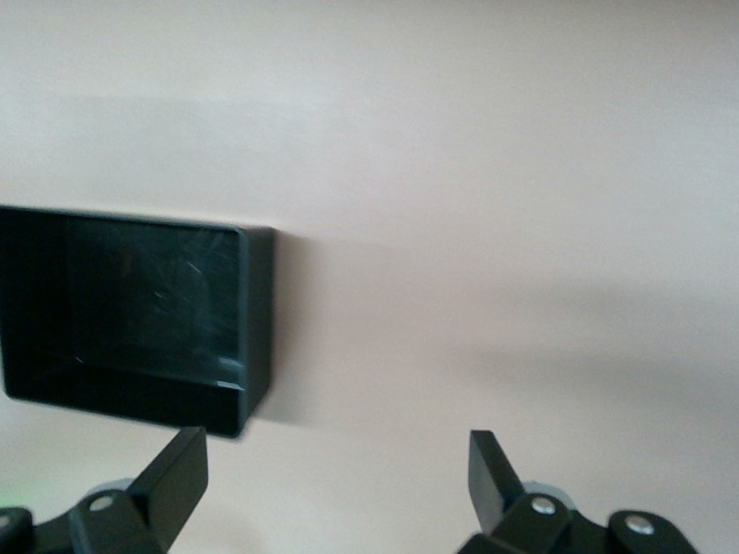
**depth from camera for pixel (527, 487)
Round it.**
22 inches.

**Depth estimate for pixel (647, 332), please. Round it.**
19 inches.

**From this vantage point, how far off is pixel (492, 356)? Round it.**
21 inches.

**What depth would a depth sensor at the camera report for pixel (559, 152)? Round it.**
19 inches.

